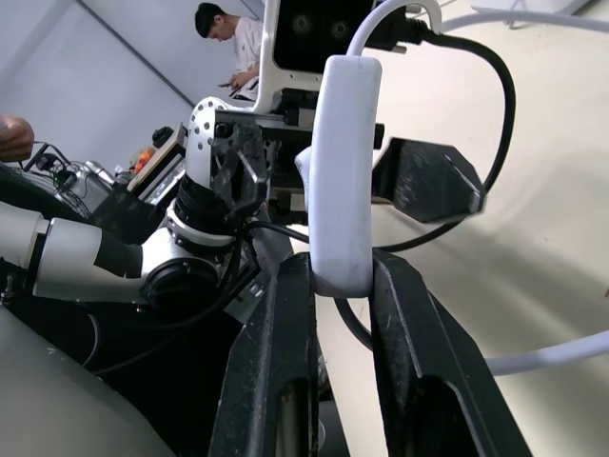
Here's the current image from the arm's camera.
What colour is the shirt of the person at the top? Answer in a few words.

White

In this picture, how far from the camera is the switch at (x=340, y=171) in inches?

3.4 inches

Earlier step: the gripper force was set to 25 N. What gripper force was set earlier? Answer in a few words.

25 N

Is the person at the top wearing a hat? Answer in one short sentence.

No, their head is bare.

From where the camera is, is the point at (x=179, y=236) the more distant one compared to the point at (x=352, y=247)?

Yes

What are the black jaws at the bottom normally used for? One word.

Gripping

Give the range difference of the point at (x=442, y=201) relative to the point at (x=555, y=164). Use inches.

-4.7 inches

